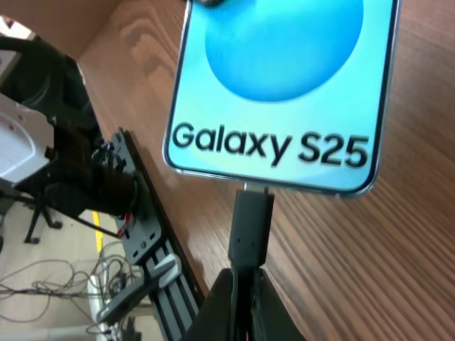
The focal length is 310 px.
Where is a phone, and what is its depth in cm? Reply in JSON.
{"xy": [286, 61], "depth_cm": 9.3}
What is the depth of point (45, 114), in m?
1.440
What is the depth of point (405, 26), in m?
0.311
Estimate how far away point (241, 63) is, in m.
0.099
